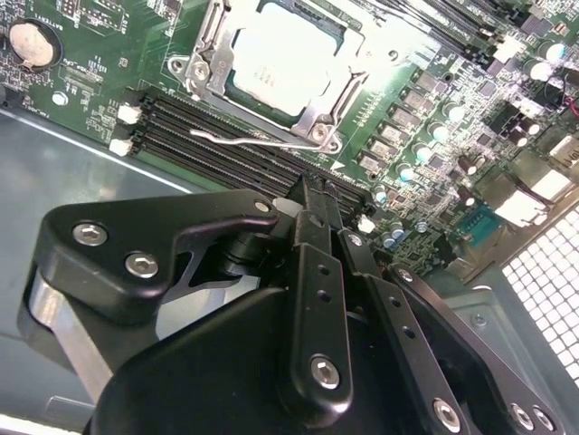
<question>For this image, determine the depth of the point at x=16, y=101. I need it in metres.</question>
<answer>0.191</answer>
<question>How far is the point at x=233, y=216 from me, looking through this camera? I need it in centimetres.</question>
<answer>9.8</answer>
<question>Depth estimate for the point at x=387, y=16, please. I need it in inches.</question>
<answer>6.6</answer>
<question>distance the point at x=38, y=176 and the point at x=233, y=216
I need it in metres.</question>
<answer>0.167</answer>
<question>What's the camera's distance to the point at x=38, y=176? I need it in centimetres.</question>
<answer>20.3</answer>
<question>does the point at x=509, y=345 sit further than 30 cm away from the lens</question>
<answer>no</answer>
